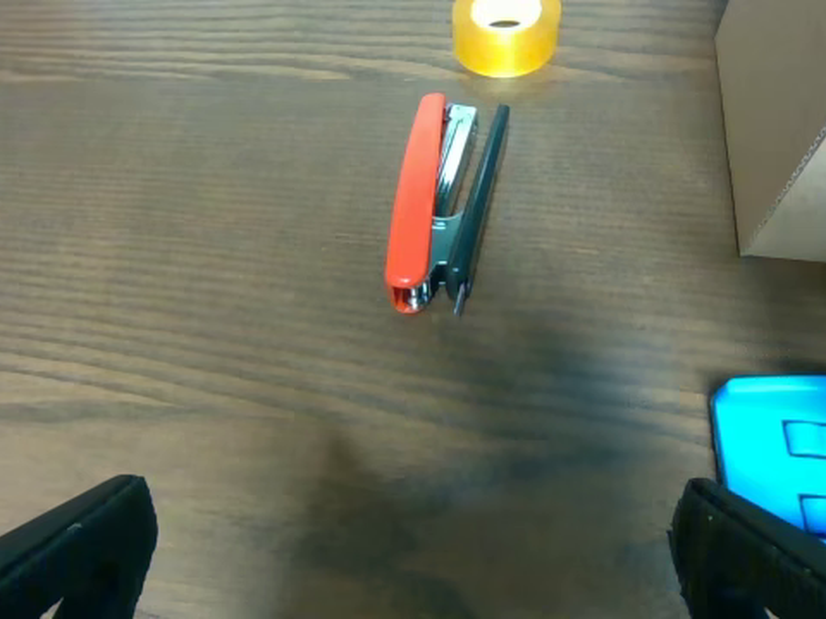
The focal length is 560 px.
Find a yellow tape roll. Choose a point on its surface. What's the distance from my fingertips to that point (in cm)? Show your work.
Where the fingertips would meet: pixel (402, 508), depth ≈ 9.5 cm
Yellow tape roll: pixel (505, 28), depth ≈ 25.6 cm
Forward = object depth - fingertip depth = 25.6 - 9.5 = 16.1 cm
Right of the fingertips ≈ 4.5 cm
Down from the fingertips ≈ -16.4 cm
Distance = sqrt(forward^2 + right^2 + down^2) = sqrt(16.1^2 + 4.5^2 + (-16.4)^2) = 23.4 cm
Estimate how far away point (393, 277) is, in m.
0.20
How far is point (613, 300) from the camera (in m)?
0.21
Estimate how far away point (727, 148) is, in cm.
23.8
